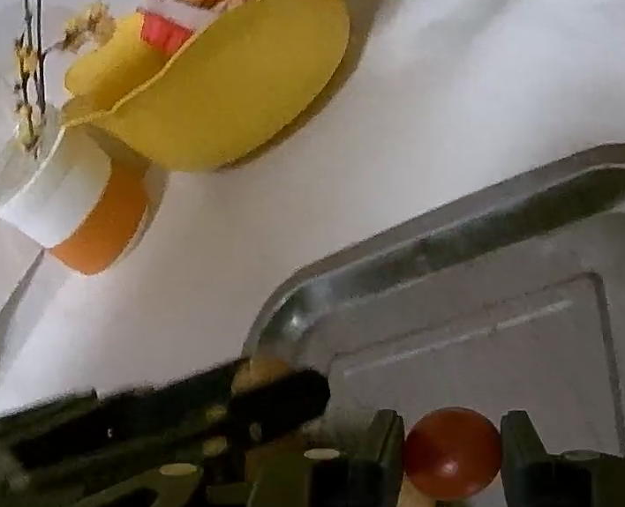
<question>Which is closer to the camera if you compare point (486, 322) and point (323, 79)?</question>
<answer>point (486, 322)</answer>
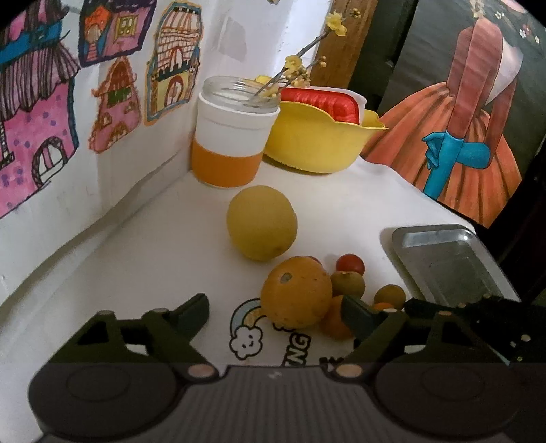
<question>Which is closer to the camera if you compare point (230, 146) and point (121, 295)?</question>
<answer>point (121, 295)</answer>
